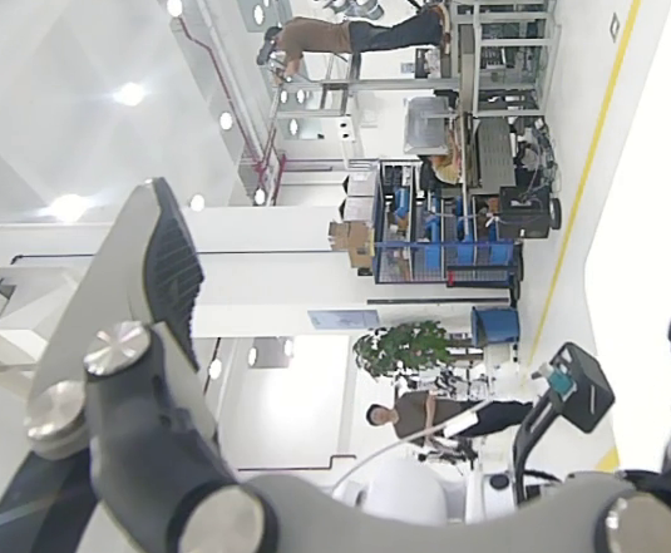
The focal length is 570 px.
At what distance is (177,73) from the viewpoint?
229.20 inches

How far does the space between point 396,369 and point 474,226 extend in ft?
6.639

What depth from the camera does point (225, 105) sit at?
6.625 meters

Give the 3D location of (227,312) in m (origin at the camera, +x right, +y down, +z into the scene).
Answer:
(-0.997, 0.265, 6.037)

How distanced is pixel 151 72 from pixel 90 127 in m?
0.892

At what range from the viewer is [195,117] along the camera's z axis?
6.315 m

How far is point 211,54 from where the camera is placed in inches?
242.58

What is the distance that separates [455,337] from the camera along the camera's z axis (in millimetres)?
6244

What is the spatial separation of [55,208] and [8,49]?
150.3cm

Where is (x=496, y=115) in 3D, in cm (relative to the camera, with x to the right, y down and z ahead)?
(132.4, -132.7, 431.2)

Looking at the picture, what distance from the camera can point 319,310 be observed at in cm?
583.0

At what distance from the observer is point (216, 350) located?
7.544m

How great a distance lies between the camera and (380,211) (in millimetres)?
5587

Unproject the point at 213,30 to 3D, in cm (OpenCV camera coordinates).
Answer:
(-132.4, -271.2, 598.0)

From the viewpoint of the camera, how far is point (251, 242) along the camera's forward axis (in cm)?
600.9
